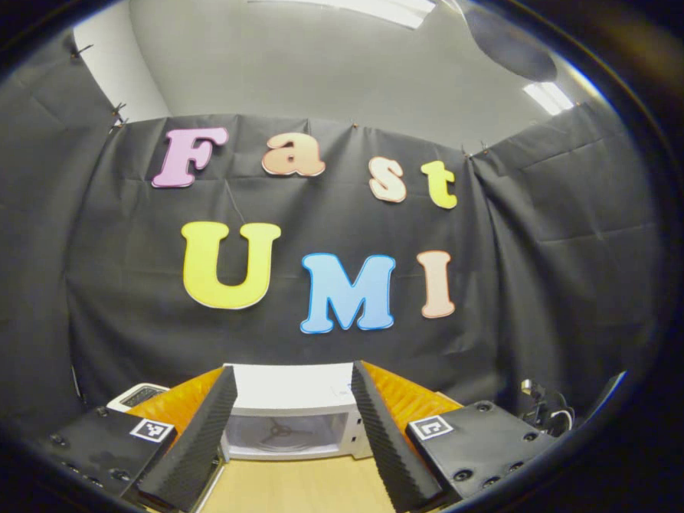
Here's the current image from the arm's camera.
What's the range from the camera to pixel (466, 231)? ~109.8cm
What's the range from the camera to pixel (171, 107)? ~179.3cm
What's the range from the camera to pixel (309, 105)? ~207.1cm
What's the range from the camera to pixel (414, 187)? ~106.1cm
What's the range from the camera to pixel (166, 133)? ~75.1cm
